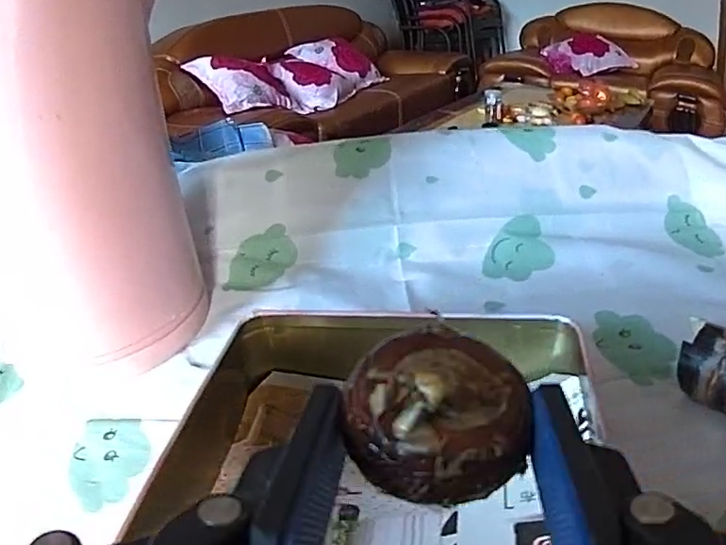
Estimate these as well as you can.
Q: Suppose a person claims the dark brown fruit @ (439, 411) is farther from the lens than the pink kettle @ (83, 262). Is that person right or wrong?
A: wrong
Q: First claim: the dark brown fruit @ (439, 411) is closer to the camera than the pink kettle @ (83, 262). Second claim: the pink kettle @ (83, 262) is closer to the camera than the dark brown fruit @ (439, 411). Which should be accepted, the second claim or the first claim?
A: the first claim
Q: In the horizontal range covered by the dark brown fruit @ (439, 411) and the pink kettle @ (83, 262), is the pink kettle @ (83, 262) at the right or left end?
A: left
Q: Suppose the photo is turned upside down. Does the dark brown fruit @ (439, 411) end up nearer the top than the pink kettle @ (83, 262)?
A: yes
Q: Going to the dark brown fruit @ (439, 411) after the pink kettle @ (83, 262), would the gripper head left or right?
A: right
